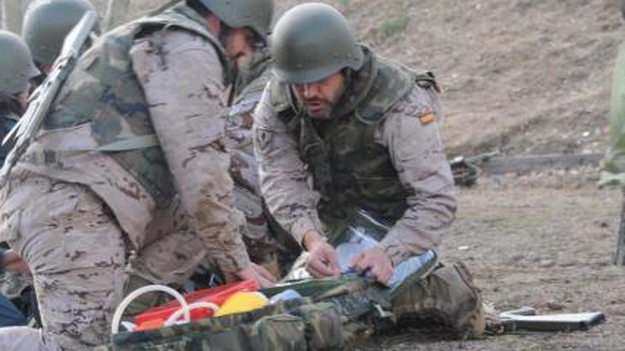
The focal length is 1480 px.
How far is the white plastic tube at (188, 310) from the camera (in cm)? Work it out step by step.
Edges: (164, 323), (219, 306)
Actual size ≈ 21.3 cm
Apparent size = √((219 - 164)² + (323 - 306)²) = 58 px
Depth = focal length × actual size / apparent size = 1480 × 21.3 / 58 = 543.5 cm
